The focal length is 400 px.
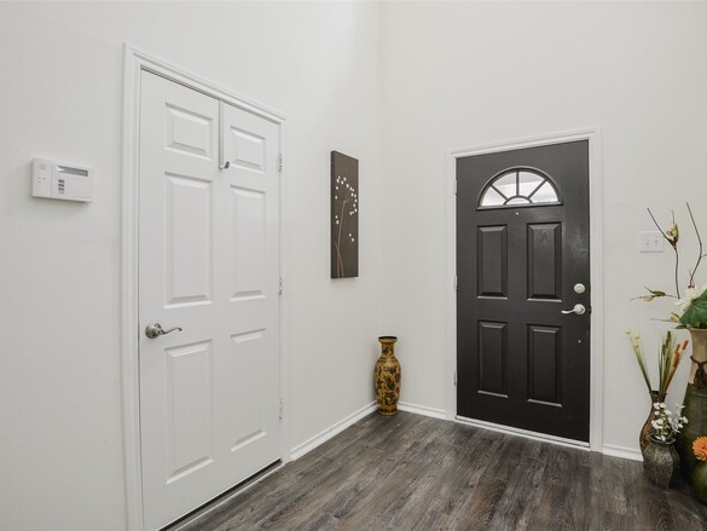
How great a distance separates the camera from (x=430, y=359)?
10.6ft

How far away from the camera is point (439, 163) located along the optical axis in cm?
318

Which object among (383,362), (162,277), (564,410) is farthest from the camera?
(383,362)

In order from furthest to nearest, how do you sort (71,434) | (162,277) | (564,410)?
(564,410)
(162,277)
(71,434)

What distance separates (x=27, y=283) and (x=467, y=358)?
8.75 ft

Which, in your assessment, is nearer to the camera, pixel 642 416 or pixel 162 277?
pixel 162 277

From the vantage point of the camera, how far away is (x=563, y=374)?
266 centimetres

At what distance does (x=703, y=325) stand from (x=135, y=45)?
3037 mm

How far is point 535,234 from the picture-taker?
2.75 metres

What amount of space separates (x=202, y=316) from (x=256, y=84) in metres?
1.32

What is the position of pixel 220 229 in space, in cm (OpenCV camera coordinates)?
(-68, -18, 207)

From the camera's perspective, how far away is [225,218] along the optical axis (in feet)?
6.88

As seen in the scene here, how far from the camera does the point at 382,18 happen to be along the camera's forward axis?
3.48m

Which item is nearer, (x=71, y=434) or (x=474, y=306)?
(x=71, y=434)

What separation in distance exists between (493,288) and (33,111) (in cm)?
271

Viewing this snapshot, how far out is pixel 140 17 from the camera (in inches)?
68.5

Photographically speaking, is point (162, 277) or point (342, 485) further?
point (342, 485)

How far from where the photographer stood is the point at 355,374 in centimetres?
315

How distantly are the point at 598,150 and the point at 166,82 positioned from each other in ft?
8.29

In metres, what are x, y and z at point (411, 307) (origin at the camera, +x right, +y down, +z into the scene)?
(0.48, 0.35, 3.32)

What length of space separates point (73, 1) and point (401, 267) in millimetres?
2553

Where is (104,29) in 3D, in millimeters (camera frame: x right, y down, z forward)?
(-983, -932, 1616)

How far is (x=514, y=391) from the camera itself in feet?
9.32
